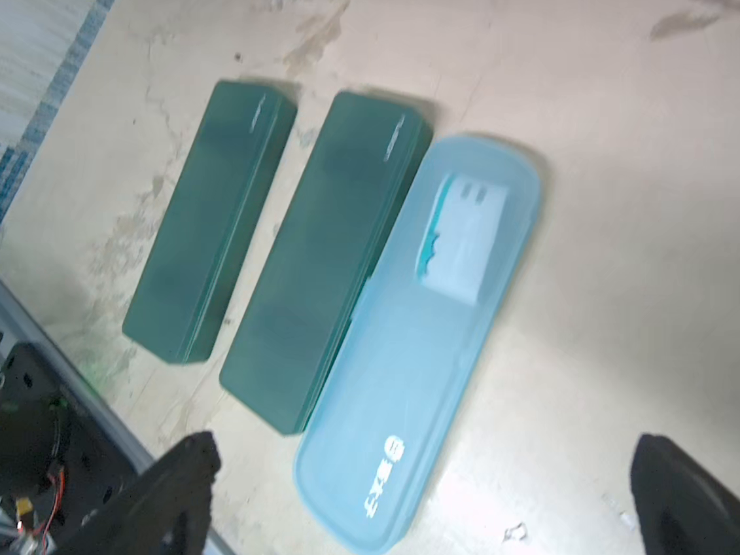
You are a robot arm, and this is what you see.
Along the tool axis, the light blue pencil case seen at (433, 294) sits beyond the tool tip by 5.5 inches.
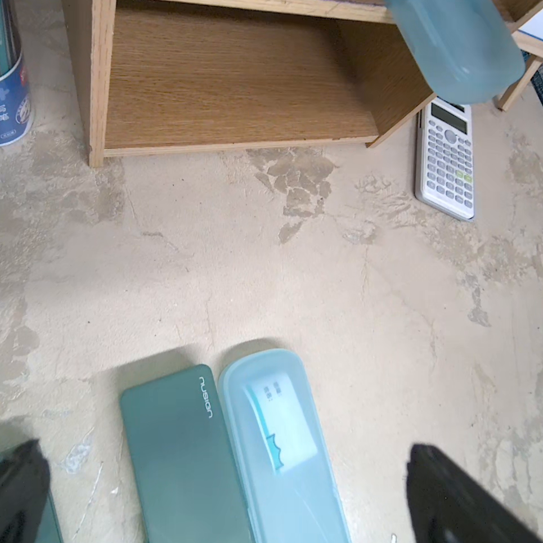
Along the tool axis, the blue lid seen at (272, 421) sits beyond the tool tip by 5.6 inches.
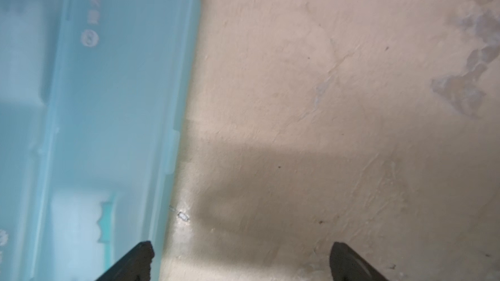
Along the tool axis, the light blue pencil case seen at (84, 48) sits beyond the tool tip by 2.5 inches.
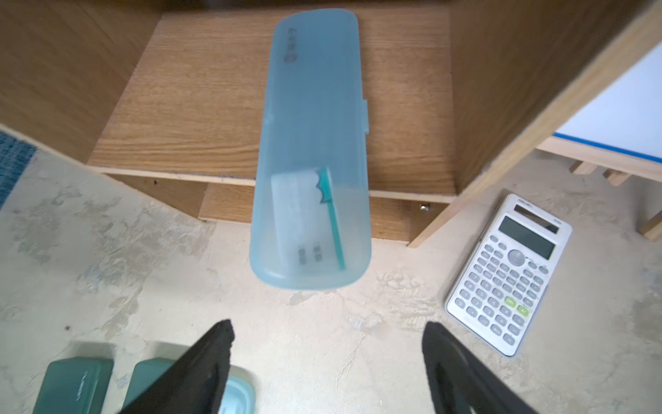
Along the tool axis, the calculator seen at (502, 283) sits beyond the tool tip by 5.8 inches.
